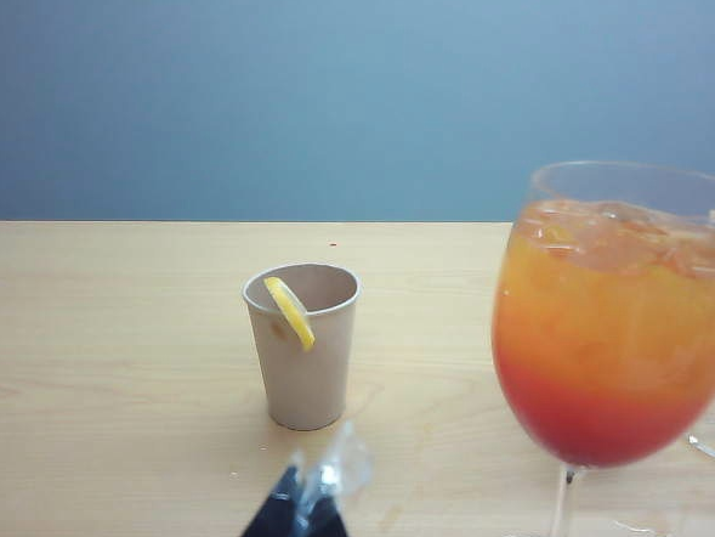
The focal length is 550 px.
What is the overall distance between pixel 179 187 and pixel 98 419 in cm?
41.2

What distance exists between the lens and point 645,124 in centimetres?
69.4

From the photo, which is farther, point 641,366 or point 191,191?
point 191,191

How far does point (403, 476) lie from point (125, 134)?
56.6 cm

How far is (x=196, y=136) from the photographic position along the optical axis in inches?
27.45

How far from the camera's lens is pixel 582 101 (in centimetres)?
68.1

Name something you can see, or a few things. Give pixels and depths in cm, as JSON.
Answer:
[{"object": "yellow lemon slice", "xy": [289, 312], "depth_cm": 30.2}, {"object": "beige paper cup", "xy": [305, 366], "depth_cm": 33.8}, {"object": "goblet", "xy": [613, 340], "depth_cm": 16.0}]

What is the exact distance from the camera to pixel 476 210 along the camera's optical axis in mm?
745

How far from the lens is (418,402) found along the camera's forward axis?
393 mm

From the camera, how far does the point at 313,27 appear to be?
642mm

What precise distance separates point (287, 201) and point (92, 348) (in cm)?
34.2

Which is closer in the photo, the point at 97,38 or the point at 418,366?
the point at 418,366

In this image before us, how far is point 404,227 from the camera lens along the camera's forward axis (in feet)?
2.400

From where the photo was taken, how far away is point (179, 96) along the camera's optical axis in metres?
0.676

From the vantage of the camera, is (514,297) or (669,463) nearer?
(514,297)

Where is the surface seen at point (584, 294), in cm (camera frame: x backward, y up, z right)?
(-16.2, -0.8, 6.6)

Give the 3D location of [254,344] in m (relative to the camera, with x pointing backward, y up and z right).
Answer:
(-0.463, -0.064, -0.087)

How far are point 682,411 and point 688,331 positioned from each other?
30 millimetres
